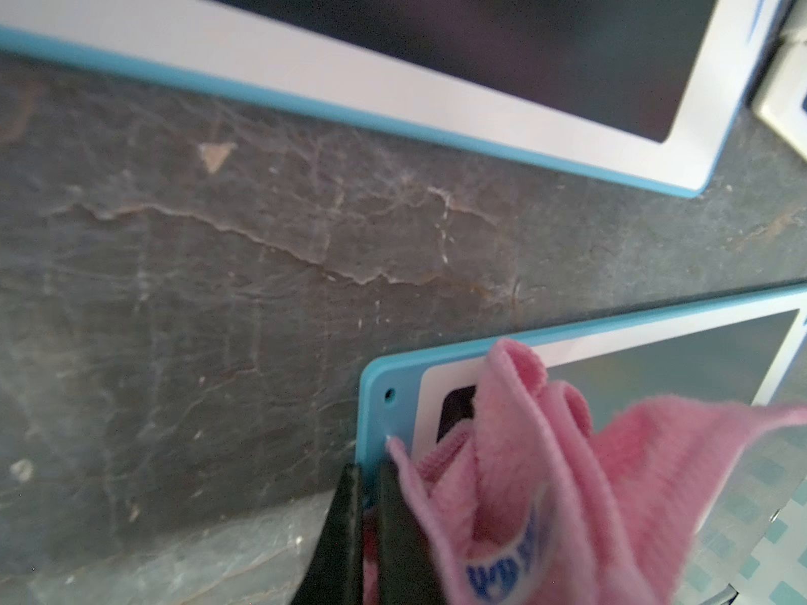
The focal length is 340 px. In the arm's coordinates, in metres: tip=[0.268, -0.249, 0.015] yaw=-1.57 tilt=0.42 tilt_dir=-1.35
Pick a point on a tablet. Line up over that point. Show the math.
Tablet: at (601, 89)
Going straight down, the gripper lands at: (361, 473)
Gap right in the picture ≈ 0.064 m
Gap up in the picture ≈ 0.096 m
Picture right, in the arm's axes = (cos(yaw), sin(yaw)) = (cos(-1.57), sin(-1.57)) = (0.001, -1.000)
Picture up, in the arm's axes = (-sin(yaw), cos(yaw)) = (1.000, 0.001)
Move = gap right × picture right + gap up × picture up = 0.064 × (0.001, -1.000) + 0.096 × (1.000, 0.001) = (0.096, -0.064) m
Target = tip + move = (0.268, -0.249) + (0.096, -0.064) = (0.364, -0.313) m
Distance to move = √(0.096² + (-0.064)²) = 0.115 m
Already lined up (within 0.02 m)? 0.115 ≥ 0.02, so no
